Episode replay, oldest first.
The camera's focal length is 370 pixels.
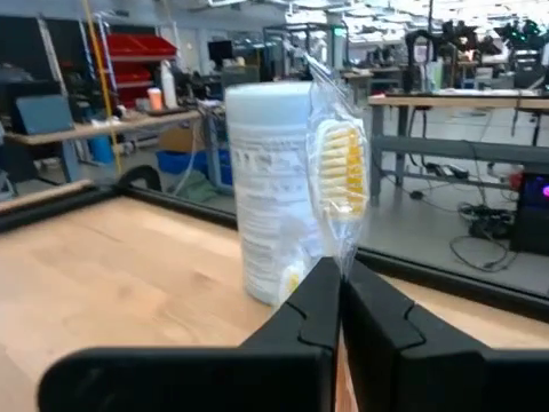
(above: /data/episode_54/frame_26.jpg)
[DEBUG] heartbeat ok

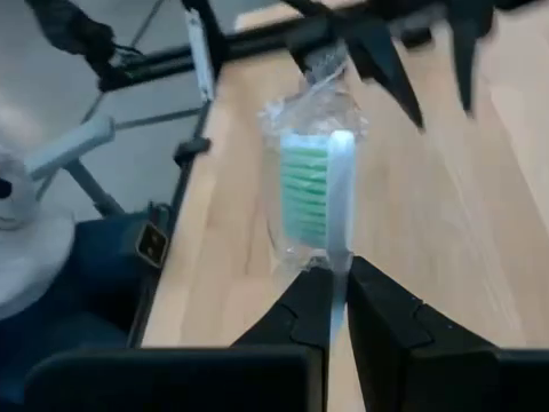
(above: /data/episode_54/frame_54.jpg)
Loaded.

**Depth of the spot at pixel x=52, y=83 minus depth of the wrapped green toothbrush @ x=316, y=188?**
9.9 feet

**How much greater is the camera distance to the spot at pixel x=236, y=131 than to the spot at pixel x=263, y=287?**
0.6 feet

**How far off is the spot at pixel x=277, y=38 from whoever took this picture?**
2.2 feet

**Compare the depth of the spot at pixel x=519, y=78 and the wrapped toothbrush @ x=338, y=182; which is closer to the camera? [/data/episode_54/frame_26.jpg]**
The wrapped toothbrush @ x=338, y=182

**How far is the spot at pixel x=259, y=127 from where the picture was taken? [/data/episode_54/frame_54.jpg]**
1.9 feet

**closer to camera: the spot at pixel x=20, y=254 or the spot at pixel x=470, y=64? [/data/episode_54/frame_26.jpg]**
The spot at pixel x=20, y=254

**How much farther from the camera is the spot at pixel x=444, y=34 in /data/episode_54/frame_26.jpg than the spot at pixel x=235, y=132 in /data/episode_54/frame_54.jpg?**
6.3 feet

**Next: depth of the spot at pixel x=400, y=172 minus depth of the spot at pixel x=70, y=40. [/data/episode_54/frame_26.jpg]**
-4.8 feet

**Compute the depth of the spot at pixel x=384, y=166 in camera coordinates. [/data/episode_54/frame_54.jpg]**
1.4 feet

